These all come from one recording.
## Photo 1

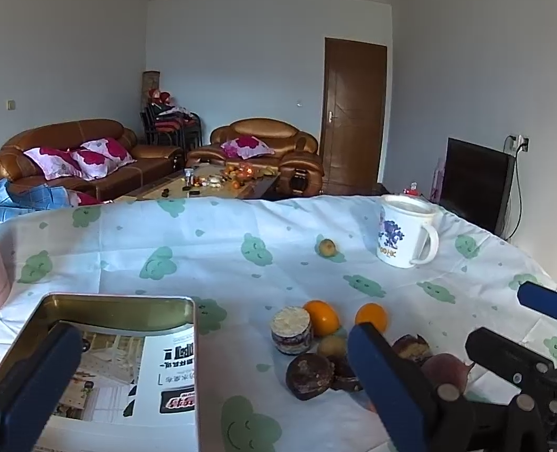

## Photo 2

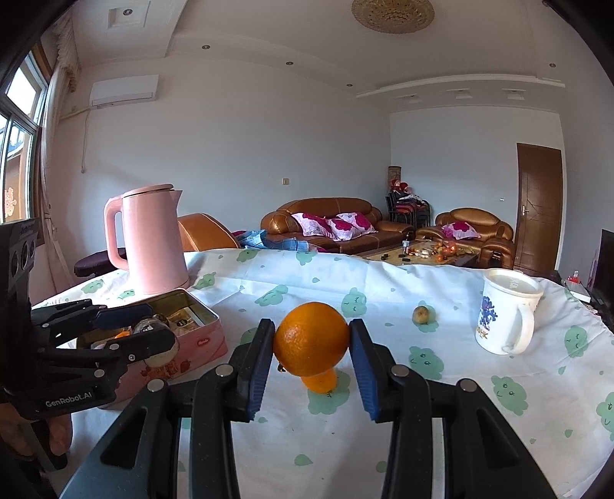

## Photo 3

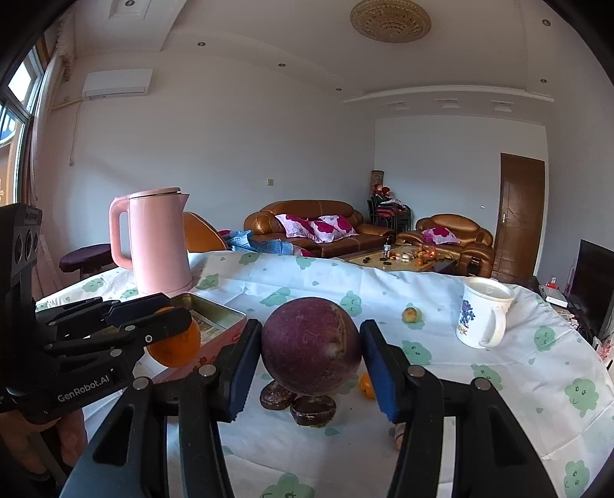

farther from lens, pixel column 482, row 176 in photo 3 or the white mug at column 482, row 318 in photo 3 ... Pixel column 482, row 176 in photo 3.
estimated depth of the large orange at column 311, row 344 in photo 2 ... 10 cm.
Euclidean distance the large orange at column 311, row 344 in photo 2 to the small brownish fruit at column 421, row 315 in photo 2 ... 28 cm.
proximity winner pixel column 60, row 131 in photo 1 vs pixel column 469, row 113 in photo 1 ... Pixel column 469, row 113 in photo 1.
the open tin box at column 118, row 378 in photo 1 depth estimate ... 22 cm.
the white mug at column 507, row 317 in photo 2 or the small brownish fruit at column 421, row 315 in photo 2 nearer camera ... The white mug.
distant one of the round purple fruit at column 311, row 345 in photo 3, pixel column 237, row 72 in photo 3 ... Pixel column 237, row 72 in photo 3.
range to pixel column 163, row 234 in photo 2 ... 40 cm.
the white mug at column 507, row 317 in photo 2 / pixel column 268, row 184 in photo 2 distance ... 296 cm.
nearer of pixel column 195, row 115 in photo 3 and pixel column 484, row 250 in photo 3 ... Pixel column 195, row 115 in photo 3.
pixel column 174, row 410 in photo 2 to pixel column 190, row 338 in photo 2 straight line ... 19 cm.
